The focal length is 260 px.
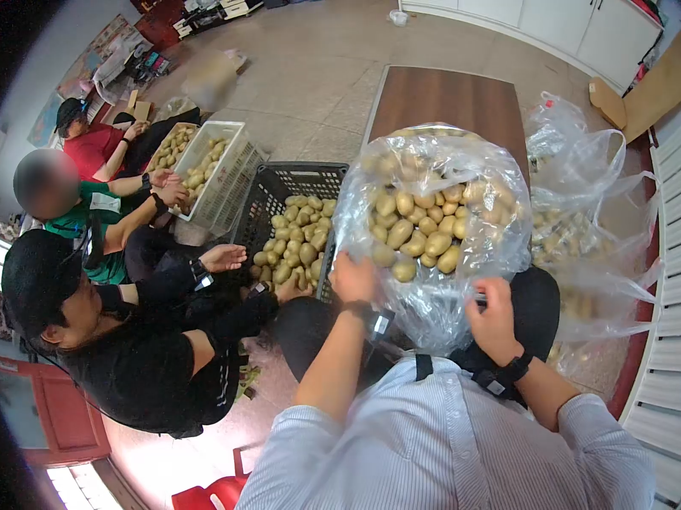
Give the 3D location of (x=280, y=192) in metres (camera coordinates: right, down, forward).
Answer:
(-0.244, -0.250, 1.017)

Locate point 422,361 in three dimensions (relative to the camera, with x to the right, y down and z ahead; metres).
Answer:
(0.168, 0.225, 0.499)

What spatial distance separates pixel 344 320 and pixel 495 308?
264 mm

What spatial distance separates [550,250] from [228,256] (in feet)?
3.48

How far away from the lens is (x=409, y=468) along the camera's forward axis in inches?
7.72

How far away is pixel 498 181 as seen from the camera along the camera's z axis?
1.899 ft

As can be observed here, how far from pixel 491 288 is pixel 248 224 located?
2.534 ft

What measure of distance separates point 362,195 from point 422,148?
0.18 m

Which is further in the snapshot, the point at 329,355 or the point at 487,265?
the point at 487,265

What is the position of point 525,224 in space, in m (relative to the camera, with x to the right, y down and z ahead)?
(0.423, -0.074, 0.493)

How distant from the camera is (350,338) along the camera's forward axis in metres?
0.45

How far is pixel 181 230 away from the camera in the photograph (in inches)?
47.46

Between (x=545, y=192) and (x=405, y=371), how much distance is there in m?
0.82

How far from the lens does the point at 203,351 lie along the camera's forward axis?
0.50 metres

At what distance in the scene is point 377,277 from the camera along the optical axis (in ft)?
2.01

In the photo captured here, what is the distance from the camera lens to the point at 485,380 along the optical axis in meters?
0.38

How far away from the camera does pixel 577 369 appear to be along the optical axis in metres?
0.65

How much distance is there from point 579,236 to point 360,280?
782 millimetres

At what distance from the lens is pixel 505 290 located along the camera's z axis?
371mm
